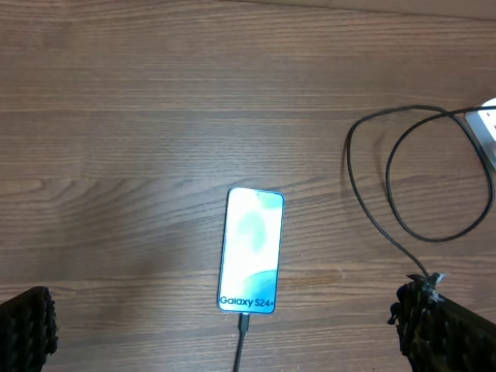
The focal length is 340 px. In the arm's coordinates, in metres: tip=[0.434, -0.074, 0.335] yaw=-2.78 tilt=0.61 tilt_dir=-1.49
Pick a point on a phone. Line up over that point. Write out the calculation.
Phone: at (255, 206)
Spot straight below the gripper: (165, 245)
Error right in the picture ≈ 0.117 m
Error up in the picture ≈ 0.052 m
Picture right, in the arm's axes = (cos(yaw), sin(yaw)) = (cos(-2.78), sin(-2.78)) = (-0.935, -0.354)
Picture up, in the arm's axes = (-sin(yaw), cos(yaw)) = (0.354, -0.935)
Move = error right × picture right + error up × picture up = 0.117 × (-0.935, -0.354) + 0.052 × (0.354, -0.935) = (-0.091, -0.090) m
Target = tip + move = (0.434, -0.074) + (-0.091, -0.090) = (0.343, -0.164) m
Length of the move = √((-0.091)² + (-0.090)²) = 0.128 m
Already lined up (within 0.02 m)? 0.128 ≥ 0.02, so no
